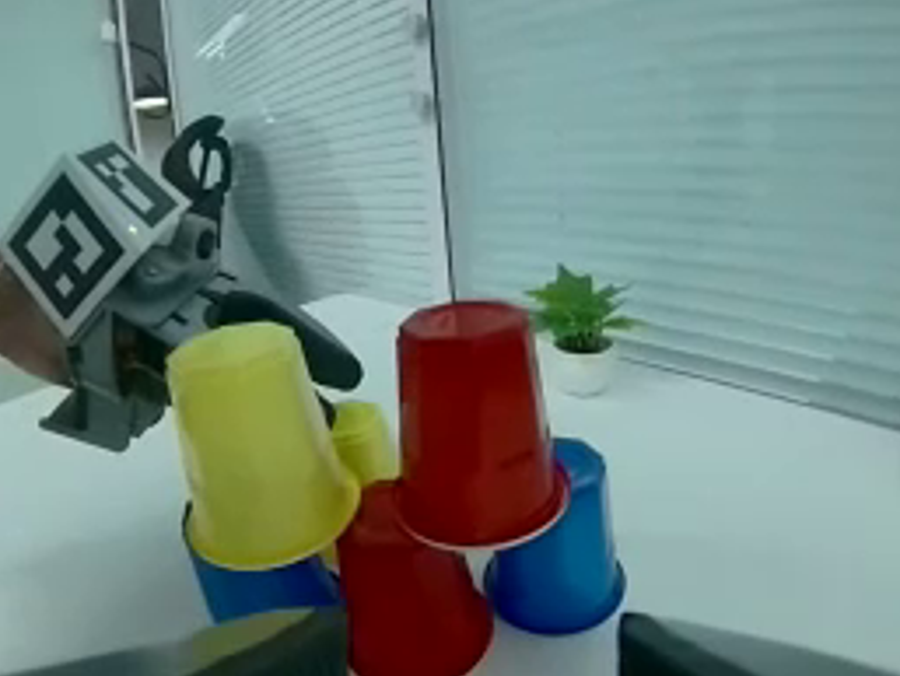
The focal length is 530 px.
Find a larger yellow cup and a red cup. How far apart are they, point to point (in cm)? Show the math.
Larger yellow cup: pixel (264, 443), depth ≈ 17.1 cm
Red cup: pixel (478, 418), depth ≈ 17.4 cm
Offset across the image ≈ 7.3 cm
Depth offset = 17.4 − 17.1 = 0.3 cm
Straight-line distance = √(offset across the image² + depth offset²) = √(7.3² + 0.3²) = 7.3 cm
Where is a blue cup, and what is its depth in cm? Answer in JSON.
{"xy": [257, 590], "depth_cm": 20.1}
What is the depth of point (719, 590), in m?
0.247
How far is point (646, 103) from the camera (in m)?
0.443
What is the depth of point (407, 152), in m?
0.667
